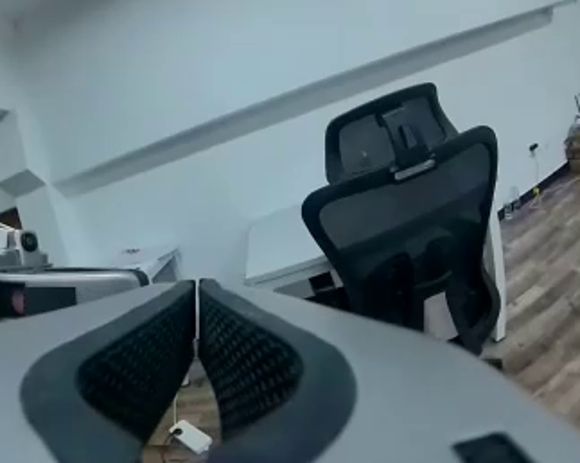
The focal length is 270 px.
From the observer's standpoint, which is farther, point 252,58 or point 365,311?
point 252,58

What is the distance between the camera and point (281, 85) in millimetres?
1567

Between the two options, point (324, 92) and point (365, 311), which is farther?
point (324, 92)

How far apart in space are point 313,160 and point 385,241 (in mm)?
1193

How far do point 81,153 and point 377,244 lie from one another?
187.7 centimetres

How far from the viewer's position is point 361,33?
1553 millimetres

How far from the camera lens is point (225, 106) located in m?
1.546

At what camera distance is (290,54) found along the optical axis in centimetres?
152.2

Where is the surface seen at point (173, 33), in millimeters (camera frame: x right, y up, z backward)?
(-716, 1299, -1343)

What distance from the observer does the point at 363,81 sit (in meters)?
1.697

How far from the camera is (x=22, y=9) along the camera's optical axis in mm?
948

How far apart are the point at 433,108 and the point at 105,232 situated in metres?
2.067

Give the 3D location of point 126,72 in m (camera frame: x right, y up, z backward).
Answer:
(-1.062, 1.035, -1.358)

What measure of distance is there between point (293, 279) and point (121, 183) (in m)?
1.442

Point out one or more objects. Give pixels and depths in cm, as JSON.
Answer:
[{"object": "chair", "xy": [410, 209], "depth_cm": 66.6}]

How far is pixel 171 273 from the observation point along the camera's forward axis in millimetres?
1815

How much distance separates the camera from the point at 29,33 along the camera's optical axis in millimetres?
1074

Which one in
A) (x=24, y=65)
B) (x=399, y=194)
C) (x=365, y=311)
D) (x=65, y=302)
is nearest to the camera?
(x=65, y=302)
